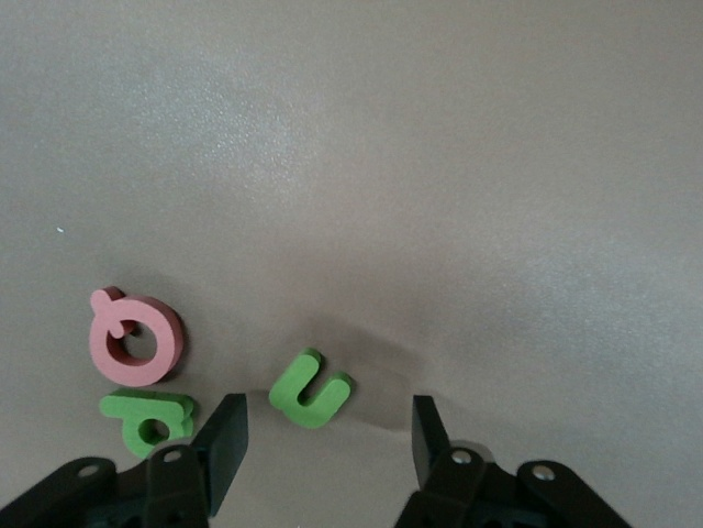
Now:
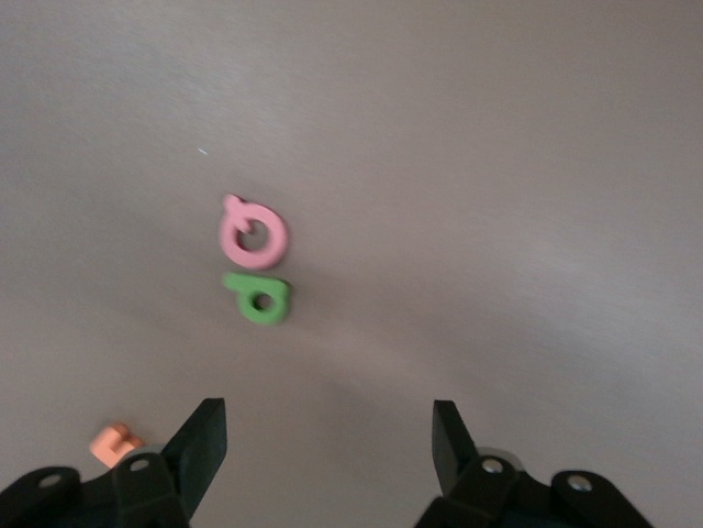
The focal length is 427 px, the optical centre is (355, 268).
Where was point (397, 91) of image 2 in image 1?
[313, 129]
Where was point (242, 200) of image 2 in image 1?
[116, 296]
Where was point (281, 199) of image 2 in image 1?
[171, 288]
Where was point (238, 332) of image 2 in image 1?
hidden
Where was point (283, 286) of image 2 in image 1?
[181, 408]
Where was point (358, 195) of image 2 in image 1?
[274, 275]
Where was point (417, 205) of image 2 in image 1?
[358, 282]
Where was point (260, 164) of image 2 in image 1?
[138, 243]
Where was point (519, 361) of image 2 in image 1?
hidden
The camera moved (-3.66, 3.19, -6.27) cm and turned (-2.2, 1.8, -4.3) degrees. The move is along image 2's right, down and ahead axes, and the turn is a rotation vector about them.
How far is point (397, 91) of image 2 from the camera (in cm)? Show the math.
Same point in image 1: (313, 129)
Lens distortion: small
Without the rotation = (313, 129) rotated by (2.2, -1.8, 4.3) degrees = (310, 107)
Disparity in x = 310 - 397 = -87 px
Pixels from centre = 310 - 355 = -45 px
Depth = (focal length × move right - pixels from centre × move ahead) / disparity = (427 × (-3.66) - (-45) × (-6.27)) / (-87) = (-1562.82 - 282.15) / (-87) = -1844.97 / (-87) = 21.2 cm
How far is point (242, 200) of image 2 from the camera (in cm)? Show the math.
Same point in image 1: (116, 296)
Lens distortion: small
Without the rotation = (116, 296) rotated by (2.2, -1.8, 4.3) degrees = (97, 261)
Disparity in x = 97 - 242 = -145 px
Pixels from centre = 97 - 355 = -258 px
Depth = (focal length × move right - pixels from centre × move ahead) / disparity = (427 × (-3.66) - (-258) × (-6.27)) / (-145) = (-1562.82 - 1617.66) / (-145) = -3180.48 / (-145) = 21.9 cm
